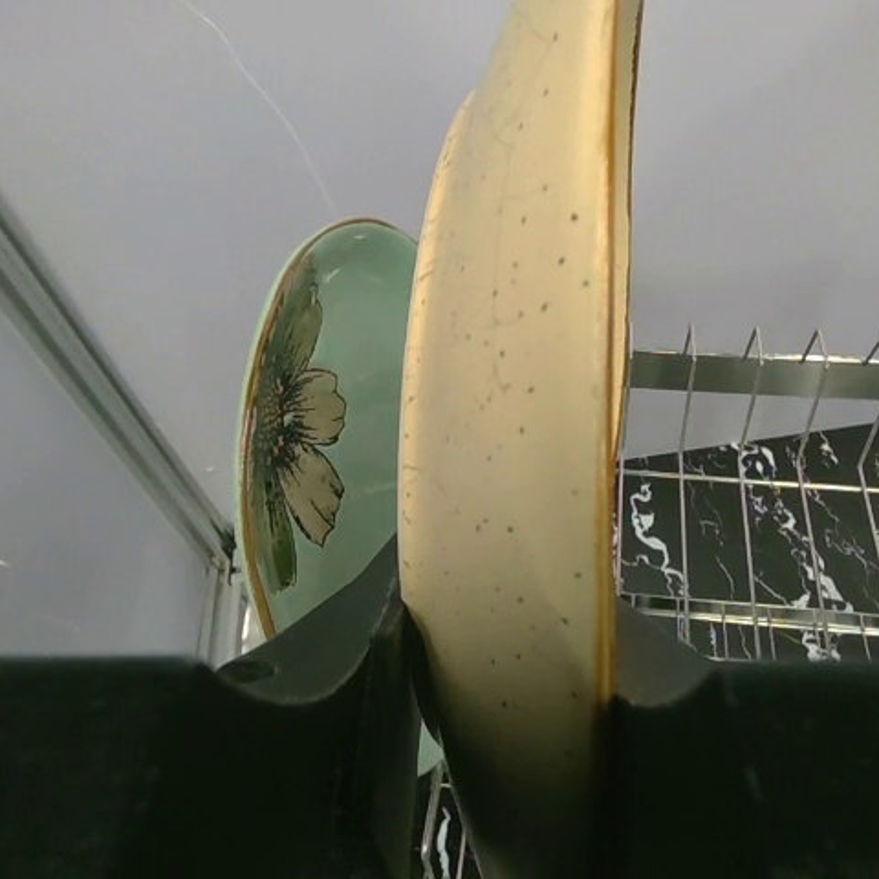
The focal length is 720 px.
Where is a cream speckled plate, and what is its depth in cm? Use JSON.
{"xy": [513, 389], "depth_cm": 8.3}
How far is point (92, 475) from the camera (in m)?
0.552
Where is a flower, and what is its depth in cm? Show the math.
Location: (297, 411)
Opposite edges: (293, 583), (301, 261)
Apparent span = √((301 − 293)² + (583 − 261)²) = 322 px
Real span ≈ 9.4 cm
Depth = focal length × real span / apparent span = 720 × 9.4 / 322 = 21.0 cm
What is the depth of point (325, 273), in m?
0.227
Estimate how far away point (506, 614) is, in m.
0.086
